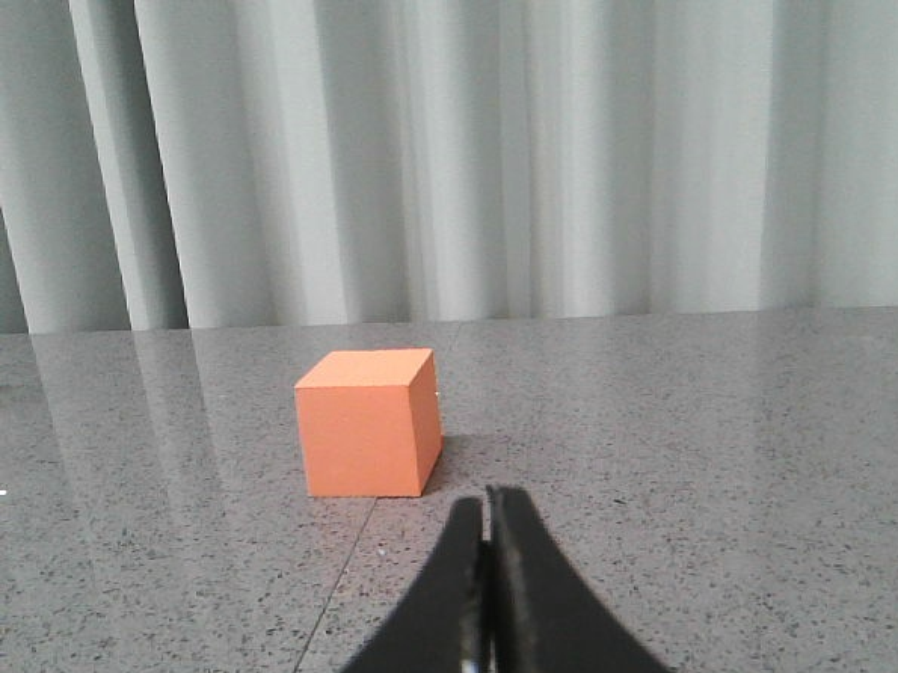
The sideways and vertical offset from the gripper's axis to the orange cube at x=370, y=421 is 6.0 cm left and 9.9 cm down.
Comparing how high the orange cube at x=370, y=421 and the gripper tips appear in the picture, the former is higher.
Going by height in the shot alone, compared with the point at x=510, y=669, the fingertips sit higher.
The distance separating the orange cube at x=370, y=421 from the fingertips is 26.9 cm.
